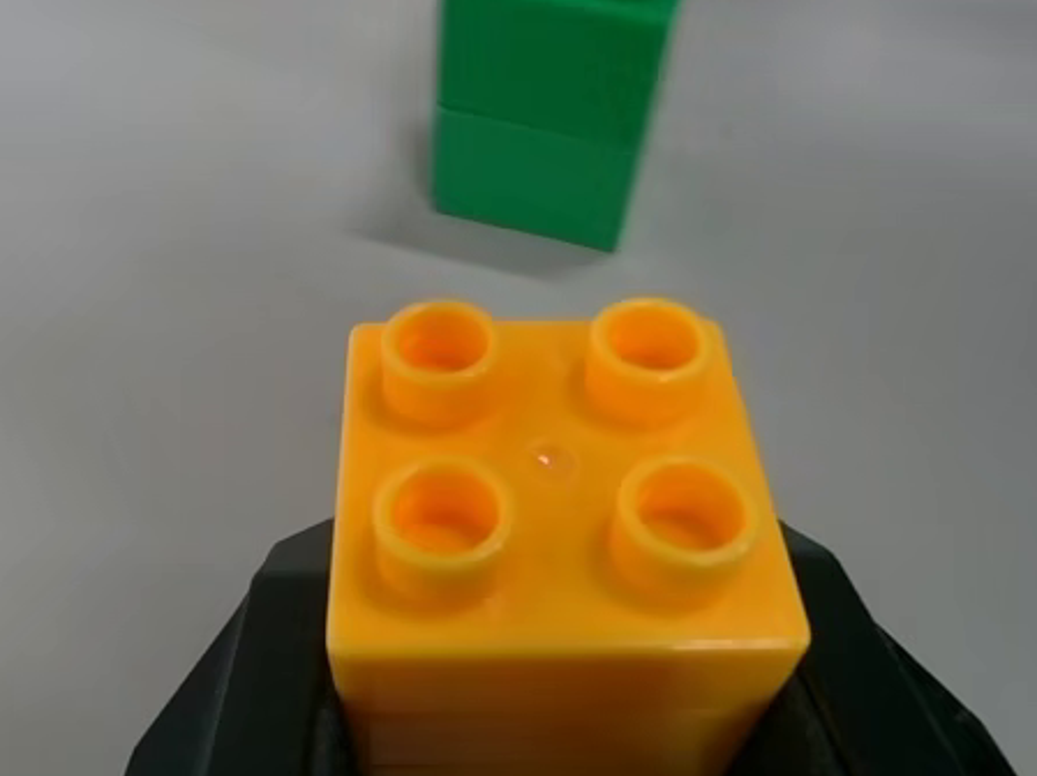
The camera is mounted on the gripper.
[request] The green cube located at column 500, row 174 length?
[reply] 0.030 metres.
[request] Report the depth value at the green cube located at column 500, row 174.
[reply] 0.138 metres.
